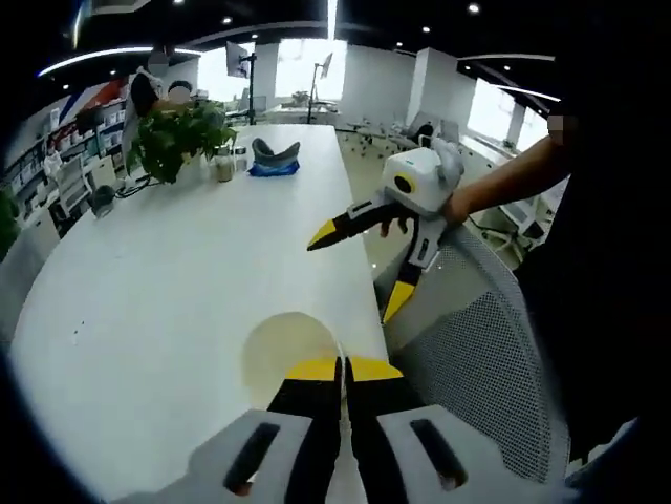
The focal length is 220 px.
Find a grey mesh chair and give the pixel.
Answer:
(482, 366)

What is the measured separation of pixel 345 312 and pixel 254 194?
0.448 m

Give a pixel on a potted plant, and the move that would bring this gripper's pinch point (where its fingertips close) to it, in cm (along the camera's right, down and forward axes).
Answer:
(173,137), offset (-47.5, -37.7, 31.2)

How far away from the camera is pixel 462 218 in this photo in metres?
0.265

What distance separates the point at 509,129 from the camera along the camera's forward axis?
148.52 inches

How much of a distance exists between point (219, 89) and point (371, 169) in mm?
3558

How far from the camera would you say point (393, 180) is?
23.2cm

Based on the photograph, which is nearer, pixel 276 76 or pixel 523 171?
pixel 523 171

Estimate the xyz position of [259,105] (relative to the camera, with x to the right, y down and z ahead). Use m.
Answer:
(-1.622, -2.917, 3.533)

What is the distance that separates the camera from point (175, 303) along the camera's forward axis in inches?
11.62

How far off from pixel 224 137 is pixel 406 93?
491.1 centimetres

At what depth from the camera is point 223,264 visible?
15.06 inches

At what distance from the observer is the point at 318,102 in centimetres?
250.1

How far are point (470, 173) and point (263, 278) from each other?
2.775 metres

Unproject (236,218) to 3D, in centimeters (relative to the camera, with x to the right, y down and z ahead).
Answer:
(-25.5, -8.0, 49.8)

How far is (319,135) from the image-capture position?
4.229 ft

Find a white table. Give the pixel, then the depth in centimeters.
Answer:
(157, 284), 31.6 centimeters

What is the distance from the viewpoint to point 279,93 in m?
3.767

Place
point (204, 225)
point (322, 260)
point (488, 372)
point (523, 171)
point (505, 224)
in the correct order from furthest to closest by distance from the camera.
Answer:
point (505, 224) > point (204, 225) > point (322, 260) > point (523, 171) > point (488, 372)

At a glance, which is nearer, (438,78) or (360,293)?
(360,293)
